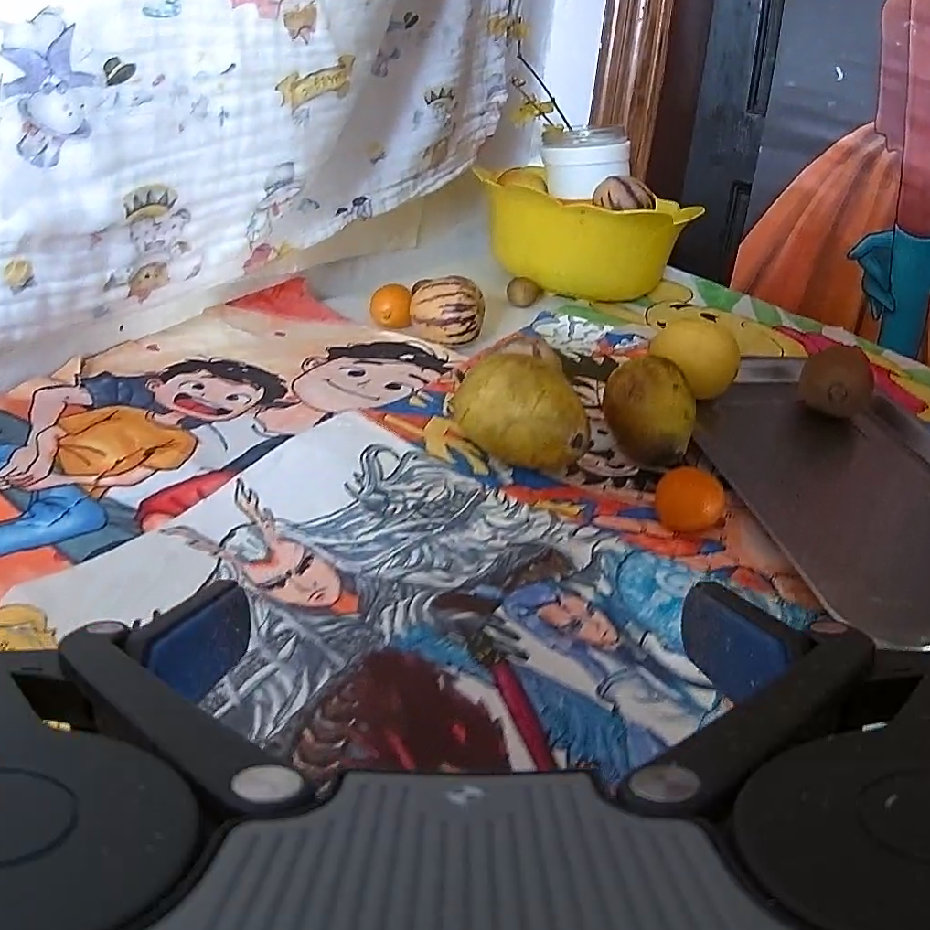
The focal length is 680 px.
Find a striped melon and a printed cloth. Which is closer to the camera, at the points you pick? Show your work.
Striped melon: at (447, 310), depth ≈ 44.8 cm
Printed cloth: at (60, 54), depth ≈ 23.3 cm
Comparison: 23.3 < 44.8
Answer: printed cloth
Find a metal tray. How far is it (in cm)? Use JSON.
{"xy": [914, 549], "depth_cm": 30.4}
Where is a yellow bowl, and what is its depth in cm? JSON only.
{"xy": [584, 251], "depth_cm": 56.7}
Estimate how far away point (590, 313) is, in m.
0.604
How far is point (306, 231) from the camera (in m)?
0.458
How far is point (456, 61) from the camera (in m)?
0.520
